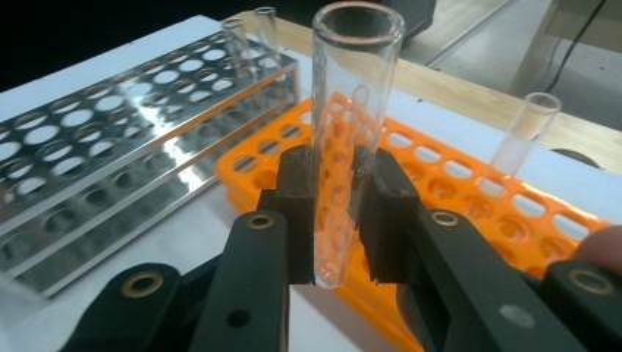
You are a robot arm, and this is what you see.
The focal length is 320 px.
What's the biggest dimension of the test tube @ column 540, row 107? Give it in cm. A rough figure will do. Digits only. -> 7
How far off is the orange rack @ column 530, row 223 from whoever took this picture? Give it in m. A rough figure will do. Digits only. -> 0.18
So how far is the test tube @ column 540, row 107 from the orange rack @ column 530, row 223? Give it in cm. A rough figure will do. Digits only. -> 7
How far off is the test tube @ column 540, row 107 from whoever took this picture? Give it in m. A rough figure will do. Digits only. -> 0.15
